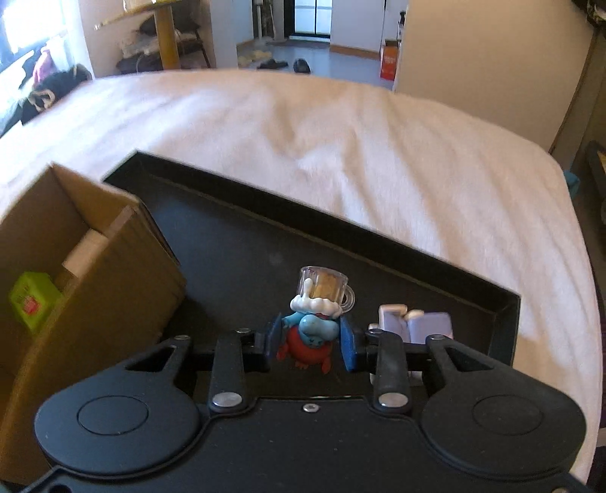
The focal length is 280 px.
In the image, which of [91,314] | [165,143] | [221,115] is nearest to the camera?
[91,314]

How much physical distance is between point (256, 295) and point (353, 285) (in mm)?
75

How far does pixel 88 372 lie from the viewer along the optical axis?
4.37 inches

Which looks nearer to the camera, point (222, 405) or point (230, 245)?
point (222, 405)

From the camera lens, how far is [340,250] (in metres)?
0.23

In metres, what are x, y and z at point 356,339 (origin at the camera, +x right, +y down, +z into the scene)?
(0.016, 0.032, 0.097)

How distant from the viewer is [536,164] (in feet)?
1.15

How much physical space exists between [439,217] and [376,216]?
7.1 cm

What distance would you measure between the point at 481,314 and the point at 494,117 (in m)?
1.46

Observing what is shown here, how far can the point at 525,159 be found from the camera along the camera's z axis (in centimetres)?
35.6

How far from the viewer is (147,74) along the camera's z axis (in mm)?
642

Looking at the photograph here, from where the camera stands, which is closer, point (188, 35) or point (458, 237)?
point (458, 237)

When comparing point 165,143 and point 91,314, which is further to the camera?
point 165,143

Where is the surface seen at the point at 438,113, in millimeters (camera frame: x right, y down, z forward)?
(230, -246, 431)

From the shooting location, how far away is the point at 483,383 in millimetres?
56

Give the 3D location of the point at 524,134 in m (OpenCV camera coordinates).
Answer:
(1.158, -0.626, 1.109)

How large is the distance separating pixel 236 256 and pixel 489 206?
0.29 meters

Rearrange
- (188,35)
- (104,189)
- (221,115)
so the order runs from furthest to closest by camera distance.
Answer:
(188,35), (221,115), (104,189)

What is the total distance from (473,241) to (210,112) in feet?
1.43

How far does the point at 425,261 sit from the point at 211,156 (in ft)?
0.93

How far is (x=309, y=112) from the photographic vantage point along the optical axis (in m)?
0.41

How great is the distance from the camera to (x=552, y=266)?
23.2 centimetres

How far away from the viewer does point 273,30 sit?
101.18 inches
